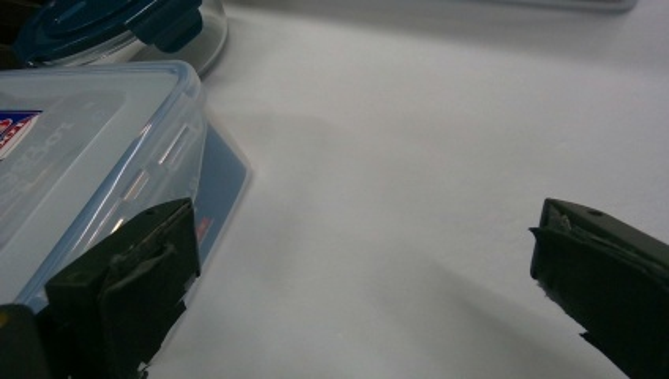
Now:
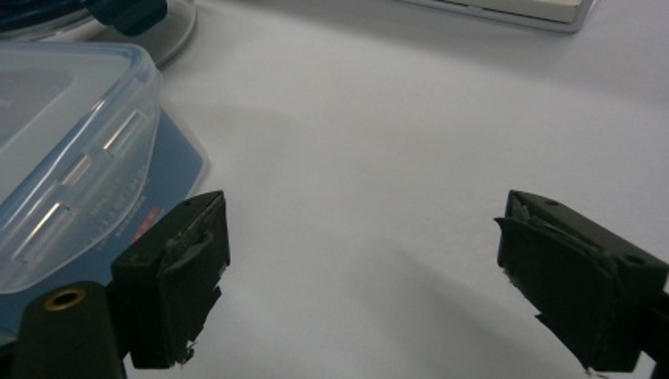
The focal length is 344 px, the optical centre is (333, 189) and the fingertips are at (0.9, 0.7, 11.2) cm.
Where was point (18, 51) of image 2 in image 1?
[72, 75]
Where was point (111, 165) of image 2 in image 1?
[166, 178]
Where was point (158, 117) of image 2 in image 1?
[205, 130]
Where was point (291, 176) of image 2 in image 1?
[331, 181]
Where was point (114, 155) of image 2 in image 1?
[168, 169]
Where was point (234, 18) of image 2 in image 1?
[263, 26]
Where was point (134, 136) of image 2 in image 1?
[186, 149]
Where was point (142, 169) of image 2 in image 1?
[193, 181]
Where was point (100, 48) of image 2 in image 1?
[146, 66]
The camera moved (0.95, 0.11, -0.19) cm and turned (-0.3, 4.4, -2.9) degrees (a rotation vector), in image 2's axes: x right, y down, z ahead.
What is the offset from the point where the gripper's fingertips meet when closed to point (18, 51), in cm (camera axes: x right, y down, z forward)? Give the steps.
Match in image 1: (72, 75)
Lens distortion: small
Corrected for the turn = (72, 75) rotated by (0.3, -4.4, 2.9) degrees = (34, 51)
Shift in x = 34 − 18 = 16 px
Pixels from centre = 34 − 333 = -299 px
Depth = (focal length × move right − pixels from centre × move ahead) / shift = (344 × 0.95 − (-299) × (-0.19)) / 16 = (326.8 − 56.81) / 16 = 269.99 / 16 = 16.9 cm
Right of the camera = (x − centre x) × depth / focal length = (18 − 333) × 16.9 / 344 = -15.5 cm
Down from the camera = (y − centre y) × depth / focal length = (51 − 189) × 16.9 / 344 = -6.8 cm
Offset = (right, down, depth) − fingertips = (-15.5, -6.8, 16.9) − (0.9, 0.7, 11.2) = (-16.4, -7.5, 5.7) cm
Would closing now pinch that exact spot? no
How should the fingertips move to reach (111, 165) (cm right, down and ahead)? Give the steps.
Match in image 1: (166, 178)
Lens distortion: small
Corrected for the turn = (166, 178) rotated by (0.3, -4.4, 2.9) degrees = (133, 166)
Shift in x = 133 − 111 = 22 px
Pixels from centre = 133 − 333 = -200 px
Depth = (focal length × move right − pixels from centre × move ahead) / shift = (344 × 0.95 − (-200) × (-0.19)) / 22 = (326.8 − 38) / 22 = 288.8 / 22 = 13.1 cm
Right of the camera = (x − centre x) × depth / focal length = (111 − 333) × 13.1 / 344 = -8.5 cm
Down from the camera = (y − centre y) × depth / focal length = (165 − 189) × 13.1 / 344 = -0.9 cm
Offset = (right, down, depth) − fingertips = (-8.5, -0.9, 13.1) − (0.9, 0.7, 11.2) = (-9.4, -1.6, 1.9) cm
Would closing now pinch that exact spot? no
